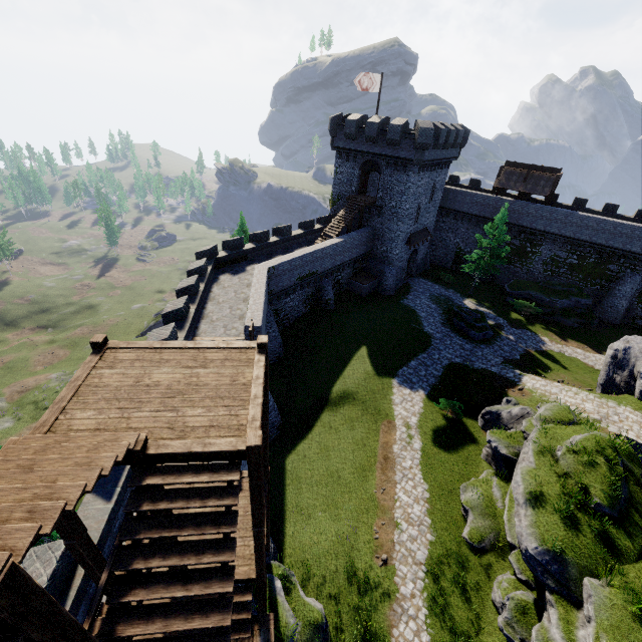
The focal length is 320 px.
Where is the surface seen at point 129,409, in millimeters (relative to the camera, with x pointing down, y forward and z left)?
(1756, 6348, 3779)

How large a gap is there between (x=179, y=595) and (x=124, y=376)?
4.27 metres

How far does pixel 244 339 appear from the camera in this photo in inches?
747

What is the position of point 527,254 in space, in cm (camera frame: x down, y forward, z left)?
(-838, 4031, -2589)

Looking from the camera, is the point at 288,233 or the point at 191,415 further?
the point at 288,233

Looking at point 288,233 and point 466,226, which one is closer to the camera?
point 288,233

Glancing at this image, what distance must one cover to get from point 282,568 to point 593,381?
28146mm

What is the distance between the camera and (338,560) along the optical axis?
15641mm

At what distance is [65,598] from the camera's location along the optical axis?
8.02 m

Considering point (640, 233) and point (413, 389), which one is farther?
point (640, 233)

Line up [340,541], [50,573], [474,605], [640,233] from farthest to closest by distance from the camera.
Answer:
[640,233] → [340,541] → [474,605] → [50,573]

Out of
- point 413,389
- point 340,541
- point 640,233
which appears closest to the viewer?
point 340,541

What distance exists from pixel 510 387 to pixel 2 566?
87.0 feet

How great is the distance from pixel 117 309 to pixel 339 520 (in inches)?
2722

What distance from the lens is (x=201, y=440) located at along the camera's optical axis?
584 cm

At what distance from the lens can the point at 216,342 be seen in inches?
324

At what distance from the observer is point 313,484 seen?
1956 centimetres

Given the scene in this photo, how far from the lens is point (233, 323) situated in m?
20.3

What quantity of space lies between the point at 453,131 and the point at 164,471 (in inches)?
1502

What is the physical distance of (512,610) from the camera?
12383 millimetres

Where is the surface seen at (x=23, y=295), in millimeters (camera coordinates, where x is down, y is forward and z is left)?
(-5663, 71062, 65844)

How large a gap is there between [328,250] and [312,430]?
16680 millimetres

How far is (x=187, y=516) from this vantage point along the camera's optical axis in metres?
5.35
